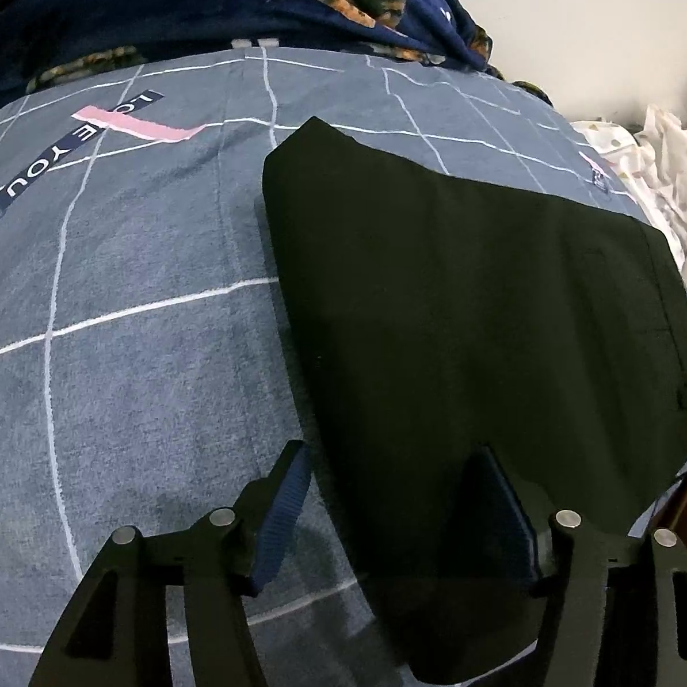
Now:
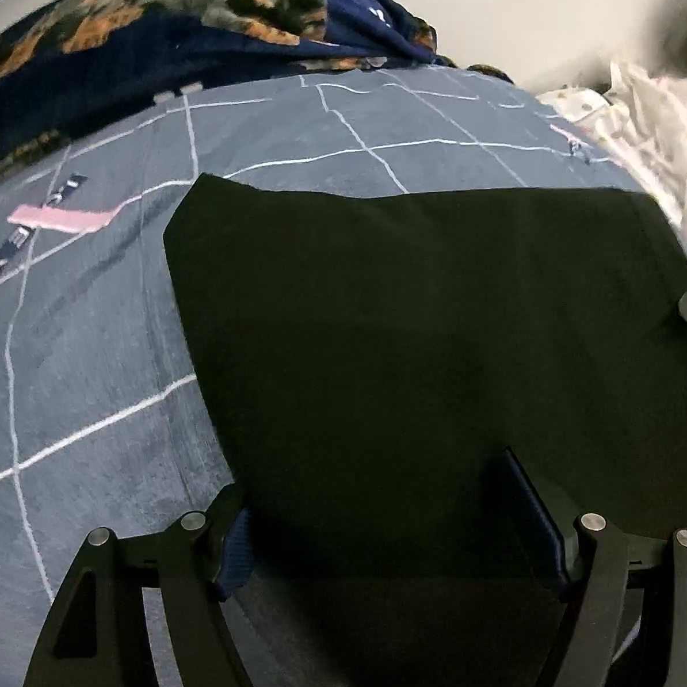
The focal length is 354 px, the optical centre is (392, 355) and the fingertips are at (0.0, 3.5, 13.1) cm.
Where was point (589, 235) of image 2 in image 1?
[600, 249]
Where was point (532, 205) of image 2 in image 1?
[563, 212]
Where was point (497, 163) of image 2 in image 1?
[527, 174]
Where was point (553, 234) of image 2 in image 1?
[571, 241]
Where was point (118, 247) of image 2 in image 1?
[197, 161]
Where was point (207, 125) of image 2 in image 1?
[284, 79]
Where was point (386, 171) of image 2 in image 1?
[436, 158]
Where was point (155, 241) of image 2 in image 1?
[234, 164]
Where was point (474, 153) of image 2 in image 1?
[510, 161]
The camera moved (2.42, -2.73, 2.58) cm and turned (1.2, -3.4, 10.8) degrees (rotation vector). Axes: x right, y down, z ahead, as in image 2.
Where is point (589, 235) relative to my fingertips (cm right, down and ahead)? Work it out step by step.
Same point in image 1: (600, 249)
Lens distortion: too large to triangulate
Depth ~ 17.7 cm
Right of the camera ~ 11.6 cm
Down from the camera ~ -7.1 cm
From the fingertips = (right, down, depth) - fingertips = (11.6, -7.1, 17.7) - (0.0, 3.5, 13.1) = (11.6, -10.6, 4.6) cm
Between the fingers? no
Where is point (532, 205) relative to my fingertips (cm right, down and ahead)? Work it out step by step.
Same point in image 1: (563, 212)
Lens distortion: too large to triangulate
Depth ~ 17.6 cm
Right of the camera ~ 7.9 cm
Down from the camera ~ -8.5 cm
From the fingertips = (right, down, depth) - fingertips = (7.9, -8.5, 17.6) - (0.0, 3.5, 13.1) = (7.9, -12.0, 4.5) cm
Between the fingers? no
